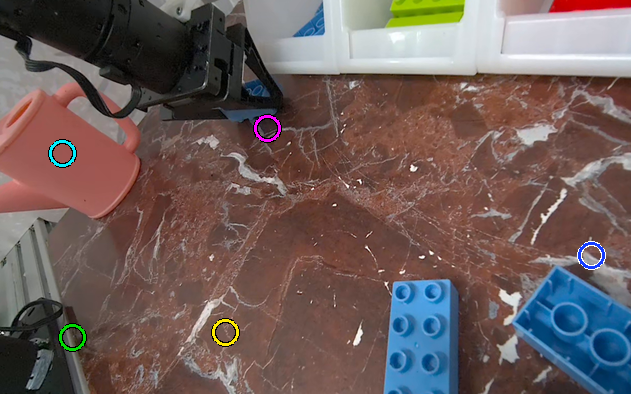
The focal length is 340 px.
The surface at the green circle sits 14.8 inches from the camera.
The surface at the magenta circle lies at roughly 14.7 inches from the camera.
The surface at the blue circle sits 5.9 inches from the camera.
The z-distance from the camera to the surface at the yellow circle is 10.3 inches.
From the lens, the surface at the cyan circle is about 17.0 inches away.
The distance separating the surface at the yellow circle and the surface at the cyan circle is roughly 12.0 inches.
